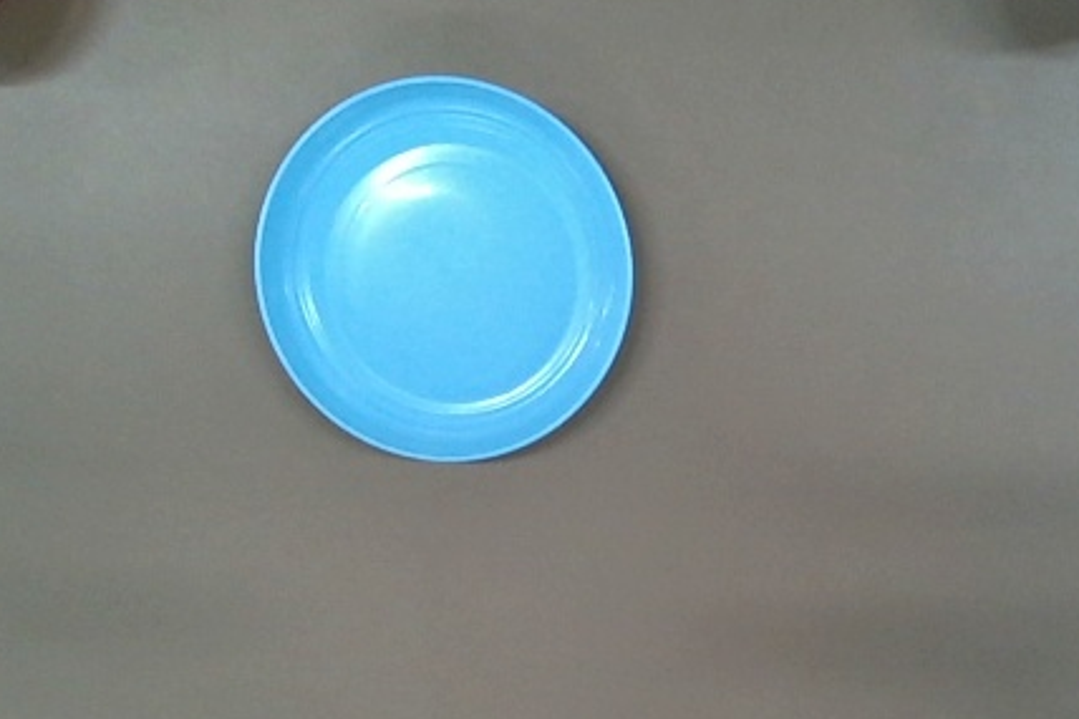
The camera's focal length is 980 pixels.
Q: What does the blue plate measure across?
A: 19.9 cm
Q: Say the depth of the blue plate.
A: 52.5 cm
